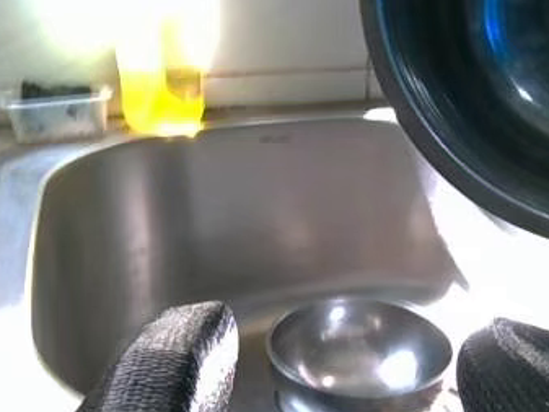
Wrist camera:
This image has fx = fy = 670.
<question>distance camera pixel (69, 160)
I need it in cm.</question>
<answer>52.3 centimetres.</answer>
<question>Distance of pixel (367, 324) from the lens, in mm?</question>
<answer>570 millimetres.</answer>
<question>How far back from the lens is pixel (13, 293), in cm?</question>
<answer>30.0 centimetres.</answer>
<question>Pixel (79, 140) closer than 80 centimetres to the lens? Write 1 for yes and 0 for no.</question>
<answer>1</answer>
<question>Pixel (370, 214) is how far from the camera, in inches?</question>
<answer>26.5 inches.</answer>
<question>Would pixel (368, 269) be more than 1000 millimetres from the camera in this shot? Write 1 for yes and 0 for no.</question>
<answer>0</answer>
